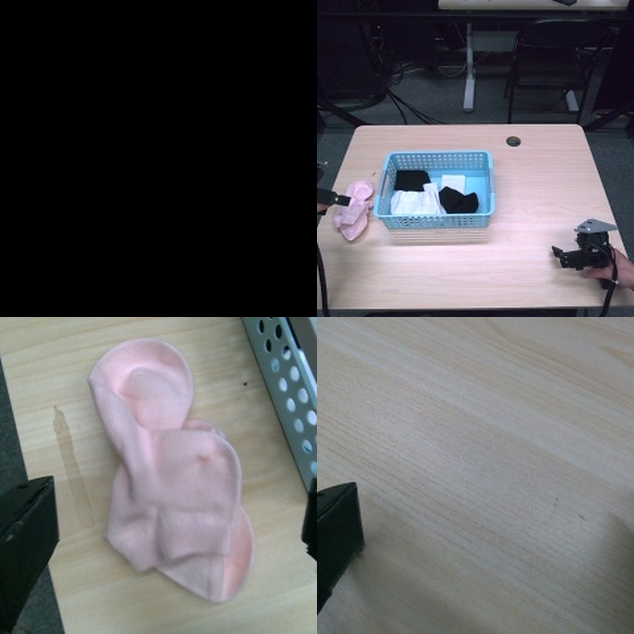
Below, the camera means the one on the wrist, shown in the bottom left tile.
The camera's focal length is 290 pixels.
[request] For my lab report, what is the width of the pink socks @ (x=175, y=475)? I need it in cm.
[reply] roughly 8.4 centimeters
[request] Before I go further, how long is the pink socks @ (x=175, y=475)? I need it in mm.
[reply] Approximately 176 millimeters.
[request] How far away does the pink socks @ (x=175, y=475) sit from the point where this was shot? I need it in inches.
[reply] 7.5 inches from the camera.
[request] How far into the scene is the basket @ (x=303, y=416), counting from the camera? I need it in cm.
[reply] I'd say 18.4 centimeters.
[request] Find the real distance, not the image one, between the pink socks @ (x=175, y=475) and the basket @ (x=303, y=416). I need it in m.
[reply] Estimated: 0.091 meters.
